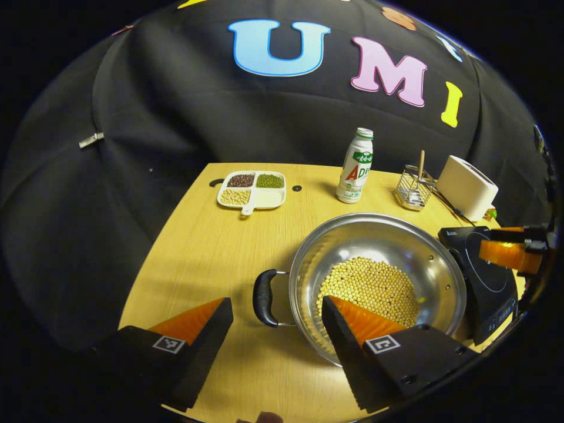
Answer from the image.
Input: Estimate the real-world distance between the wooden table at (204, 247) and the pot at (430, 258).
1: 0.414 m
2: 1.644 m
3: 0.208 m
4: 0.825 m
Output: 1
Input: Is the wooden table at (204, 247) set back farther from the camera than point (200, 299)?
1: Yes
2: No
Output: 1
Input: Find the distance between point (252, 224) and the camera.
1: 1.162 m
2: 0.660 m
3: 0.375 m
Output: 3
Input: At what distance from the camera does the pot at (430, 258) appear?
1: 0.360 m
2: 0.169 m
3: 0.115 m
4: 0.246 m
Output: 4
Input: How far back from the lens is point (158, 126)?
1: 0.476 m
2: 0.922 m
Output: 1
